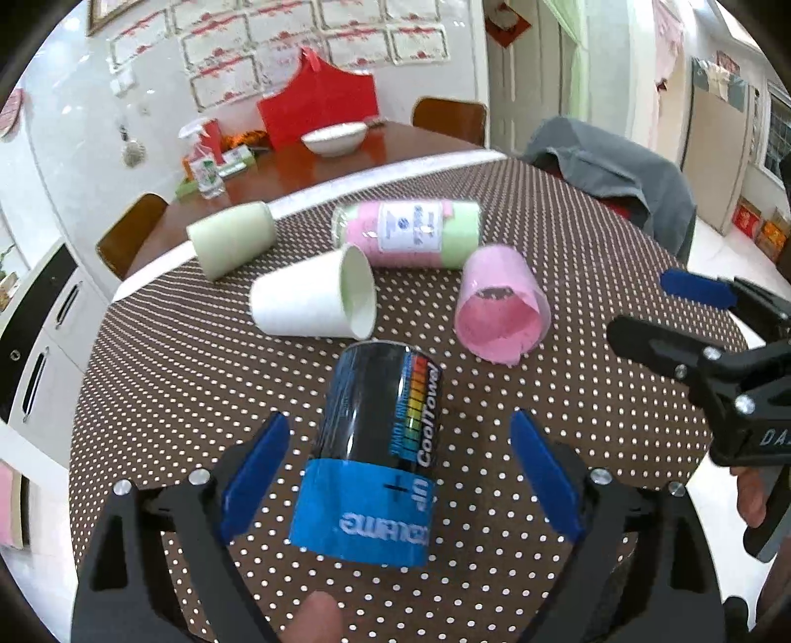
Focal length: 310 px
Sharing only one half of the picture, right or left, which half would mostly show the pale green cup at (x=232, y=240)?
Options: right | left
left
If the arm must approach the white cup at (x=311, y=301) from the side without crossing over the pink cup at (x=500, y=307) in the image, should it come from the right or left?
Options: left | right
left
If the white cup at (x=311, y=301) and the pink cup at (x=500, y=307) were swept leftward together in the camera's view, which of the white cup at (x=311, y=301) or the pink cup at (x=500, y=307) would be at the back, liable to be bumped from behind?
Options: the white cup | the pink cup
the pink cup
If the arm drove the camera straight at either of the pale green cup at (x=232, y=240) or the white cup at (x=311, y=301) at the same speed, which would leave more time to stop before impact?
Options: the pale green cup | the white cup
the pale green cup
